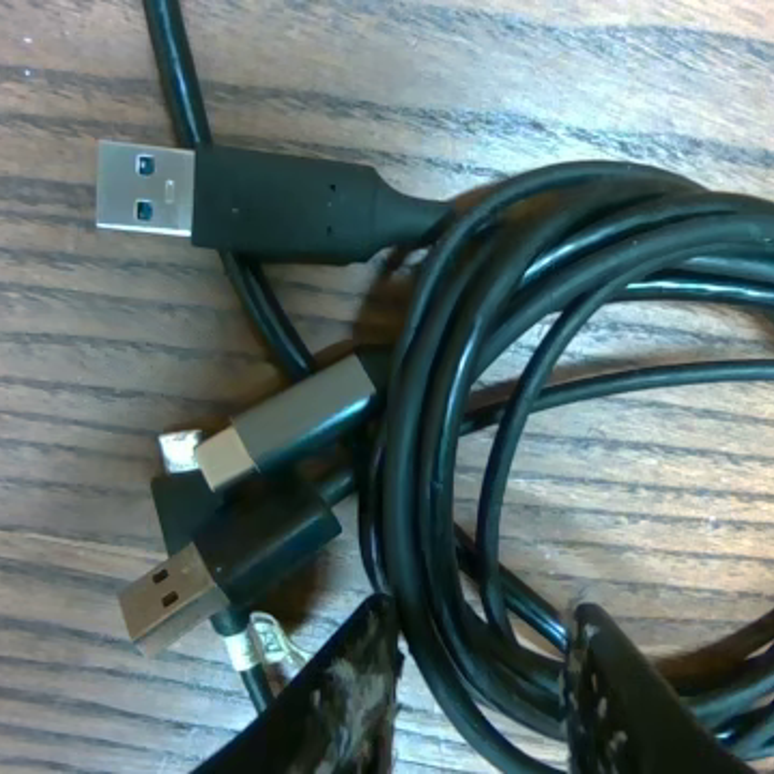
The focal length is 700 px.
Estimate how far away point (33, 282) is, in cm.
10.5
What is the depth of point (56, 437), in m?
0.109
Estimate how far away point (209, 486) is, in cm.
10.6
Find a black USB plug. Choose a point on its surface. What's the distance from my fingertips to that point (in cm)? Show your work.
Where the fingertips would meet: pixel (485, 636), depth ~ 9.5 cm
Black USB plug: pixel (267, 205), depth ~ 10.1 cm
Forward = object depth - fingertip depth = 10.1 - 9.5 = 0.6 cm
Right of the fingertips ~ -3.1 cm
Down from the fingertips ~ -6.0 cm
Total distance = sqrt(forward**2 + right**2 + down**2) = sqrt(0.6**2 + (-3.1)**2 + (-6.0)**2) = 6.8 cm
